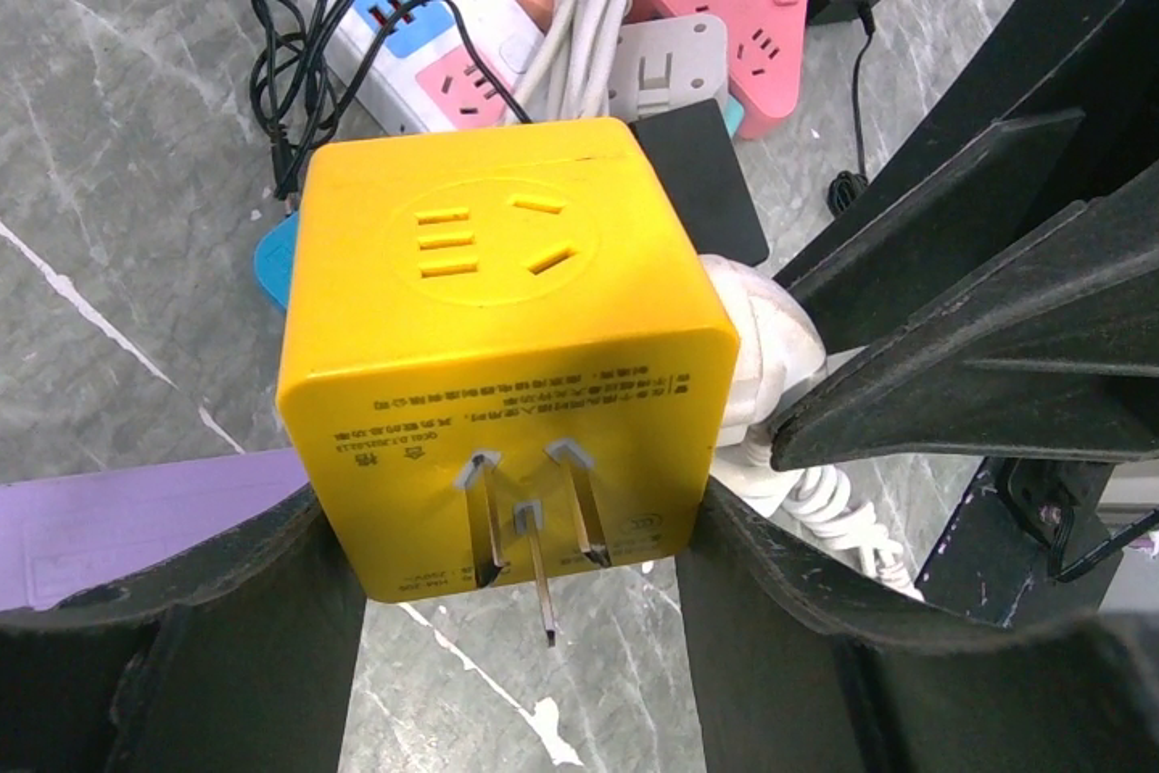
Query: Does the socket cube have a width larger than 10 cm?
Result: nope
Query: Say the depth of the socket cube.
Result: about 9.1 cm
